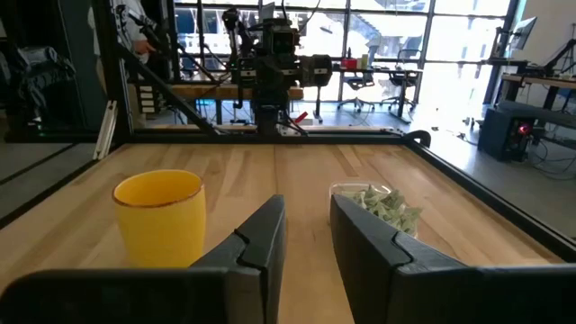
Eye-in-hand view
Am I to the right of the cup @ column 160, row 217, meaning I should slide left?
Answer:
Yes.
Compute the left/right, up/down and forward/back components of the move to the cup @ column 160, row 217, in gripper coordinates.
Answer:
Left: 0.124 meters, down: 0.085 meters, forward: 0.133 meters.
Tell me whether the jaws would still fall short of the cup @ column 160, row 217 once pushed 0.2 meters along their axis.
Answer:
No.
